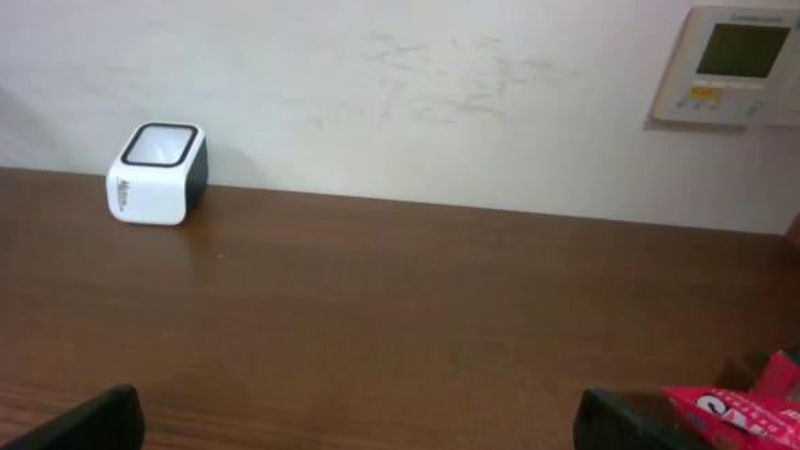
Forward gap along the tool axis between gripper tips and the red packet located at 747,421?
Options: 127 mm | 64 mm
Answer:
127 mm
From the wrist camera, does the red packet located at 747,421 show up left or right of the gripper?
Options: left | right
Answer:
right
